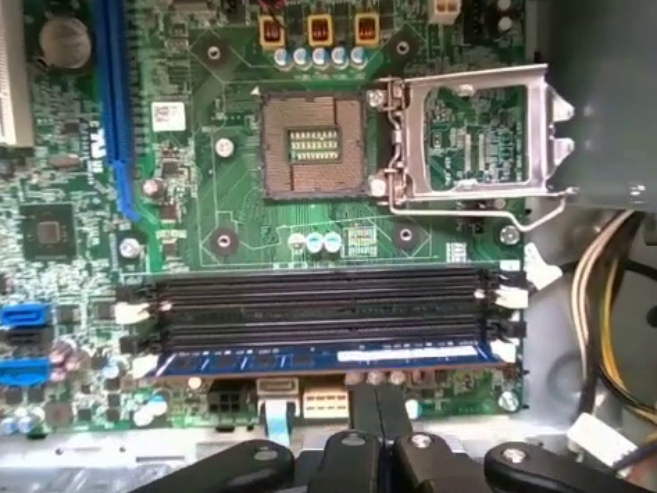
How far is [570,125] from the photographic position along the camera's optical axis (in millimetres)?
198

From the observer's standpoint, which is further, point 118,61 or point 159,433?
point 159,433

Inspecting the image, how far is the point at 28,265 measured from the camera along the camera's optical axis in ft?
0.740

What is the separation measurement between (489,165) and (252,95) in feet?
0.326

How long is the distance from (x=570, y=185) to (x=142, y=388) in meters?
0.189

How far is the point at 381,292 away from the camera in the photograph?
0.223 metres

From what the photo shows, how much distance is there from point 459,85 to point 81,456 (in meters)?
0.226

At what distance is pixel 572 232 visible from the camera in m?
0.235

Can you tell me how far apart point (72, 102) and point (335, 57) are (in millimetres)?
105

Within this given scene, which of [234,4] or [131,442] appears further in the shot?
[131,442]

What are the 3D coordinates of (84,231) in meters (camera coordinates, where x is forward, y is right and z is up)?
(0.224, -0.100, 0.006)

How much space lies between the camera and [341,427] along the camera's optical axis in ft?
0.767

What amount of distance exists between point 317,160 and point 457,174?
0.057m

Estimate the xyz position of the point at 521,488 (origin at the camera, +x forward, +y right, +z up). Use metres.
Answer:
(0.102, 0.037, -0.046)

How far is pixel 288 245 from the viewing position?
225mm

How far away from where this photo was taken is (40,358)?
0.743 ft

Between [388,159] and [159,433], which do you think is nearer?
[388,159]

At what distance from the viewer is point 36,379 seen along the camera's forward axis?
0.741ft

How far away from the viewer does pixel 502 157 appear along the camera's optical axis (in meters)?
0.222

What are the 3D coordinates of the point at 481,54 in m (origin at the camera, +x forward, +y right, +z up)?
(0.217, 0.061, 0.076)

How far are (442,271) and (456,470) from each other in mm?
125
